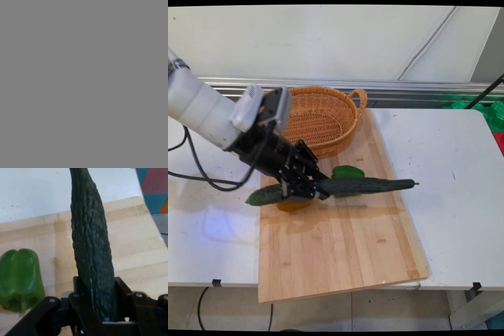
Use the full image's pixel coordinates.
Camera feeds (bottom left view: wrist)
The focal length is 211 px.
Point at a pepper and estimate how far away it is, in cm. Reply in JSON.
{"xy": [18, 280], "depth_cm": 28.0}
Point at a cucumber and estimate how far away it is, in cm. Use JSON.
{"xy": [92, 252], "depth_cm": 15.9}
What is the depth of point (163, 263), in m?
0.346
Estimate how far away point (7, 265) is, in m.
0.293
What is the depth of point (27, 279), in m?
0.280
